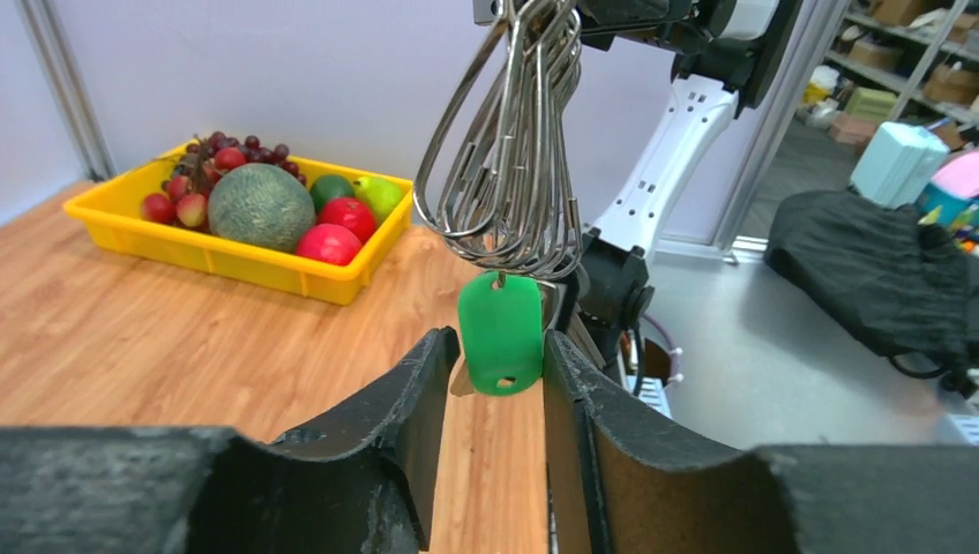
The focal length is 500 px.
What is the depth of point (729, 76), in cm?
47.7
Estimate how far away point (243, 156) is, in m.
0.65
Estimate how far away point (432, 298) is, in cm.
63.0
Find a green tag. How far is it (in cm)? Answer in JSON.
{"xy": [501, 329], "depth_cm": 14.4}
